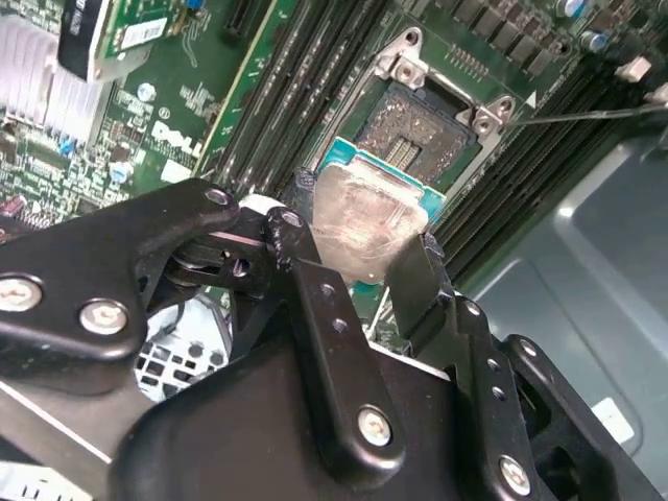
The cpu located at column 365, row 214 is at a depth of 144 mm.
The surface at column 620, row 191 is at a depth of 201 mm.
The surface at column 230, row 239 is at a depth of 103 mm.
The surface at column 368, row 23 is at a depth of 177 mm.
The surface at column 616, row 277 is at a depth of 182 mm.
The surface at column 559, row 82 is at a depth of 191 mm.
